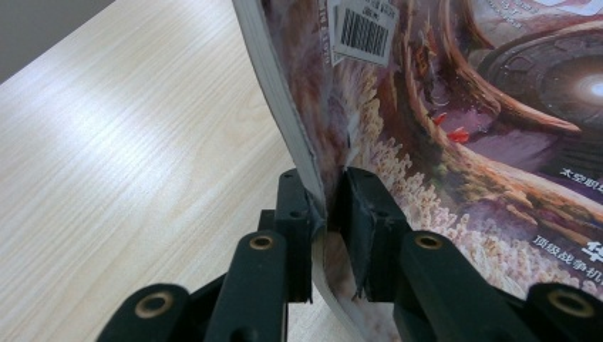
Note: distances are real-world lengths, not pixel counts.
The estimated distance from the point at (208, 43) to the point at (489, 47) is 23 cm.
The estimated distance from the point at (87, 247) to the point at (548, 234) is 23 cm.
The estimated distance from the point at (373, 285) to the point at (315, 32) is 6 cm.
Of the point at (208, 43) and the point at (87, 247), the camera is closer to the point at (87, 247).
The distance from the camera to the point at (489, 47) is 17 cm.
In this image, the point at (219, 161) is behind the point at (548, 234) by roughly 10 cm.
